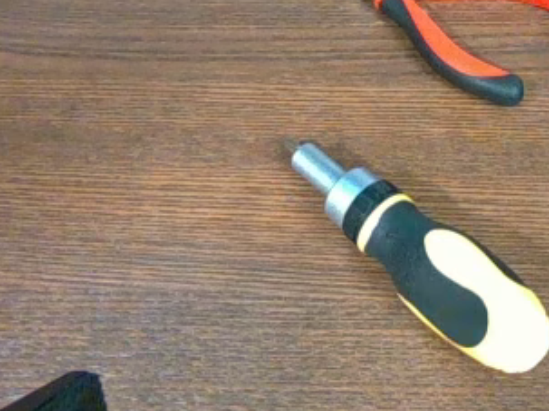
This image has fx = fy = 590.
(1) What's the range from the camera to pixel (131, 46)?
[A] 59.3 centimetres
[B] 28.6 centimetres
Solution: [B] 28.6 centimetres
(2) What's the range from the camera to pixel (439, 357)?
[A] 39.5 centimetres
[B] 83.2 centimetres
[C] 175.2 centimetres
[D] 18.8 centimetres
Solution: [D] 18.8 centimetres
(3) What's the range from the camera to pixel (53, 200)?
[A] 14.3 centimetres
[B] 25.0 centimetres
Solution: [B] 25.0 centimetres
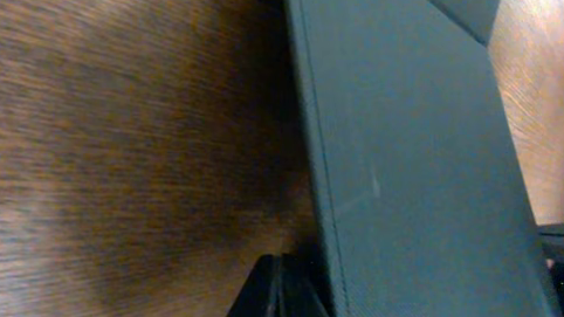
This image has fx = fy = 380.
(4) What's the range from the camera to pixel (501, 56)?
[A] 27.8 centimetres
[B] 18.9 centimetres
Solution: [A] 27.8 centimetres
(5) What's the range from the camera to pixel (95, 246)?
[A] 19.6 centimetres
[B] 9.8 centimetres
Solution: [B] 9.8 centimetres
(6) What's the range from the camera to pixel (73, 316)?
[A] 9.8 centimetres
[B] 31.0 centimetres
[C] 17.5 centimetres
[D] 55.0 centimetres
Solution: [A] 9.8 centimetres
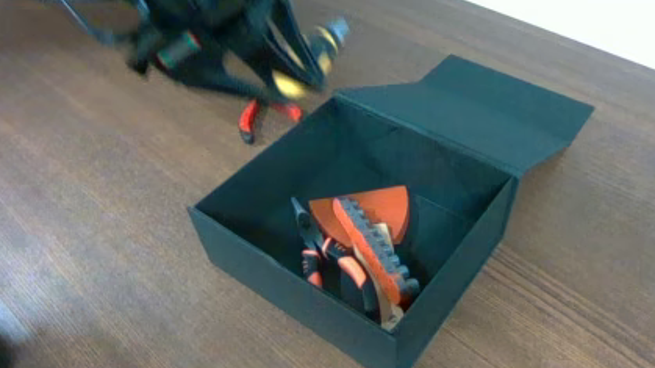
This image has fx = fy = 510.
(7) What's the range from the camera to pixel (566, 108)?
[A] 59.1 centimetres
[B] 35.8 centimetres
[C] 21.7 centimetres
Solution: [A] 59.1 centimetres
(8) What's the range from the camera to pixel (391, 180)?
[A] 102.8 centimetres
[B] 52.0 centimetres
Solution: [B] 52.0 centimetres
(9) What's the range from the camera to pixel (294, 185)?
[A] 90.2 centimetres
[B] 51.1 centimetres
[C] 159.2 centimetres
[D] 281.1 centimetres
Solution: [B] 51.1 centimetres
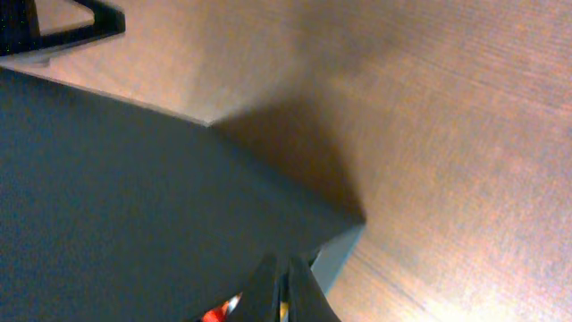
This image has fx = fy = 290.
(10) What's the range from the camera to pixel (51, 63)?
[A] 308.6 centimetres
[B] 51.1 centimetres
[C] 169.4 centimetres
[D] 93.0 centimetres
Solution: [B] 51.1 centimetres
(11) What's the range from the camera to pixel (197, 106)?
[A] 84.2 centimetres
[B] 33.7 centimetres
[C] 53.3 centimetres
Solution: [B] 33.7 centimetres
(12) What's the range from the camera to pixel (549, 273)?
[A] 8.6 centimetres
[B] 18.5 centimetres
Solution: [B] 18.5 centimetres
